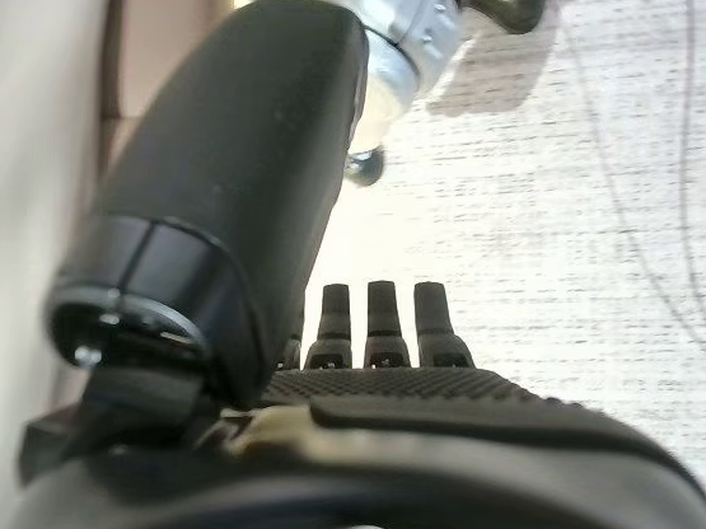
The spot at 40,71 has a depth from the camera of 31.4 cm.
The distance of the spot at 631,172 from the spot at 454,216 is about 21.6 cm.
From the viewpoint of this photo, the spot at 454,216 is 54.4 cm away.
